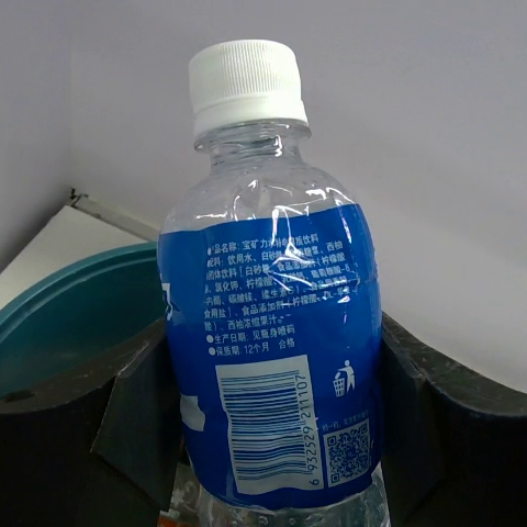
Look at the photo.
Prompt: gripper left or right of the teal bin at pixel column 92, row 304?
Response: right

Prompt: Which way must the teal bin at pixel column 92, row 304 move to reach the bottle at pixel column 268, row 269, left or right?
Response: right

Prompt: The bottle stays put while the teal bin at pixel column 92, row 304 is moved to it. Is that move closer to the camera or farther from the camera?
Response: closer

